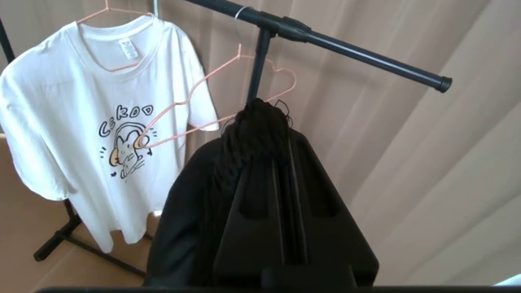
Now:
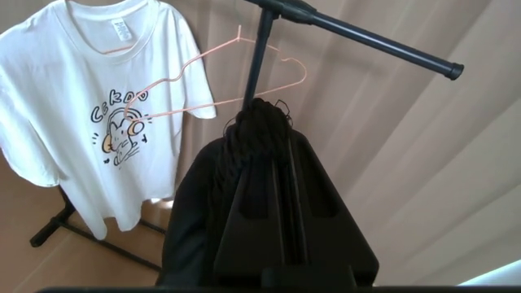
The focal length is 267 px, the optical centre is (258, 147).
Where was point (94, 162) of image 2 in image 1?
[101, 175]
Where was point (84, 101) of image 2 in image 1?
[92, 117]
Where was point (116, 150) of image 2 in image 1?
[123, 163]
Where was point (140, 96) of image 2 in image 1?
[145, 110]
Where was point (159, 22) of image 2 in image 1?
[163, 40]
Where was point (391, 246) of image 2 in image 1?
[395, 255]
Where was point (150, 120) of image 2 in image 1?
[155, 134]
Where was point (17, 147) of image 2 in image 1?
[29, 162]
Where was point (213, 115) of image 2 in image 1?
[216, 128]
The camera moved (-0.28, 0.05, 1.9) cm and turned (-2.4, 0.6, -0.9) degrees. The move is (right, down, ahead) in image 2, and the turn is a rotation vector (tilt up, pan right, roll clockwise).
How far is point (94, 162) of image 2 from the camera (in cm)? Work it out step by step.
In image 1: (101, 175)
Lens distortion: small
Without the rotation = (101, 175) rotated by (2.4, -0.6, 0.9) degrees = (97, 161)
Parallax in x = 97 - 94 = 3 px, too small to triangulate
Estimated depth: about 71.7 cm
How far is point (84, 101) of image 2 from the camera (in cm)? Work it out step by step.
In image 1: (92, 117)
Lens distortion: small
Without the rotation = (92, 117) rotated by (2.4, -0.6, 0.9) degrees = (88, 103)
Parallax in x = 88 - 84 = 4 px, too small to triangulate
Estimated depth: about 60.8 cm
